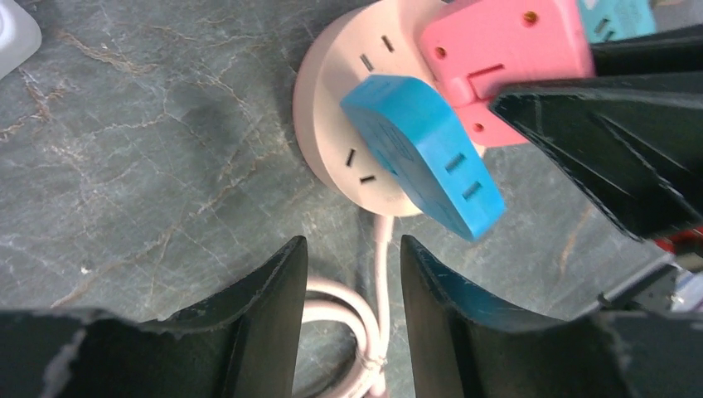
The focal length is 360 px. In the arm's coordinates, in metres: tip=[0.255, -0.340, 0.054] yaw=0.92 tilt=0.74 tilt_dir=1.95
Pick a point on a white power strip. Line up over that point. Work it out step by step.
White power strip: at (21, 33)
Where the gripper would land: (314, 214)
Error right in the image ≈ -0.099 m
Error up in the image ≈ 0.078 m
Image right, in the arm's axes = (cos(yaw), sin(yaw)) = (cos(0.92), sin(0.92)) = (0.606, 0.796)
Image up, in the arm's axes = (-sin(yaw), cos(yaw)) = (-0.796, 0.606)
Move = error right * image right + error up * image up = -0.099 * (0.606, 0.796) + 0.078 * (-0.796, 0.606) = (-0.122, -0.032) m
Target = tip + move = (0.255, -0.340) + (-0.122, -0.032) = (0.133, -0.372) m
Length of the move = sqrt((-0.122)^2 + (-0.032)^2) = 0.126 m
Lined up already (within 0.02 m)? 0.126 >= 0.02, so no
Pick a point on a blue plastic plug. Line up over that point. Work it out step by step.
Blue plastic plug: at (401, 115)
Where the gripper would land: (314, 214)
Error right in the image ≈ 0.001 m
Error up in the image ≈ 0.053 m
Image right, in the arm's axes = (cos(yaw), sin(yaw)) = (cos(0.92), sin(0.92)) = (0.606, 0.796)
Image up, in the arm's axes = (-sin(yaw), cos(yaw)) = (-0.796, 0.606)
Move = error right * image right + error up * image up = 0.001 * (0.606, 0.796) + 0.053 * (-0.796, 0.606) = (-0.042, 0.033) m
Target = tip + move = (0.255, -0.340) + (-0.042, 0.033) = (0.213, -0.307) m
Length of the move = sqrt((-0.042)^2 + 0.033^2) = 0.053 m
Lined up already (within 0.02 m)? 0.053 >= 0.02, so no
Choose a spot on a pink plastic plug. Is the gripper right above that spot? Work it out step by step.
Pink plastic plug: at (496, 43)
Where the gripper would land: (314, 214)
Error right in the image ≈ 0.050 m
Error up in the image ≈ 0.078 m
Image right, in the arm's axes = (cos(yaw), sin(yaw)) = (cos(0.92), sin(0.92)) = (0.606, 0.796)
Image up, in the arm's axes = (-sin(yaw), cos(yaw)) = (-0.796, 0.606)
Move = error right * image right + error up * image up = 0.050 * (0.606, 0.796) + 0.078 * (-0.796, 0.606) = (-0.032, 0.087) m
Target = tip + move = (0.255, -0.340) + (-0.032, 0.087) = (0.223, -0.253) m
Length of the move = sqrt((-0.032)^2 + 0.087^2) = 0.093 m
Lined up (within 0.02 m)? 0.093 >= 0.02, so no
